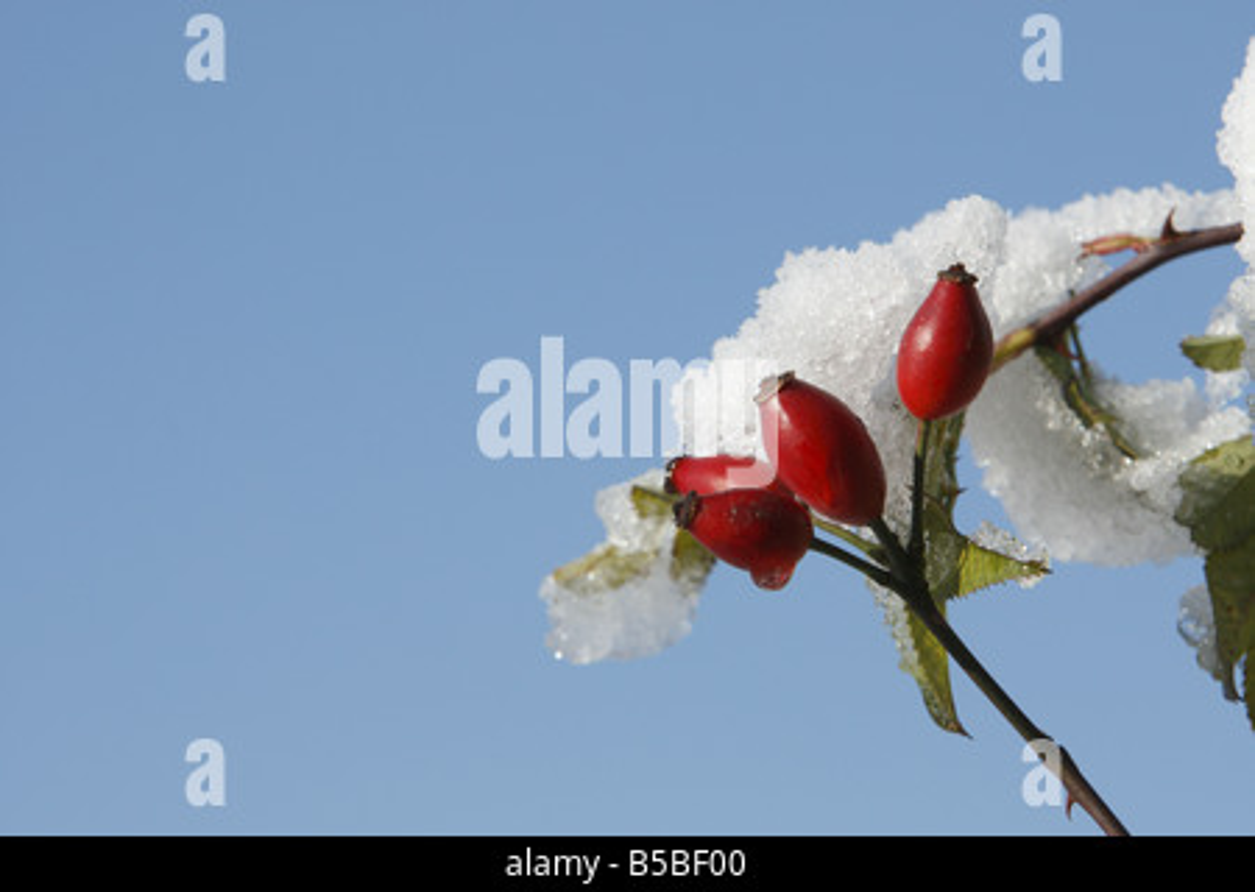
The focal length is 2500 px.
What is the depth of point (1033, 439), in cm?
35.4
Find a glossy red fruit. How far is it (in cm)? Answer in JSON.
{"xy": [946, 349], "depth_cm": 30.1}
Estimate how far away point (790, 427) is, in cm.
30.0
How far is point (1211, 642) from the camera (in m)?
0.320
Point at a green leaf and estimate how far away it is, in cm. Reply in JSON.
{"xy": [949, 572], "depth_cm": 31.3}
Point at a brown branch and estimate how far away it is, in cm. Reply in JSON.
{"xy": [1111, 285], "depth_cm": 35.2}
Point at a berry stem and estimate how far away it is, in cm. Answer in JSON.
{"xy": [974, 670], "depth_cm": 30.6}
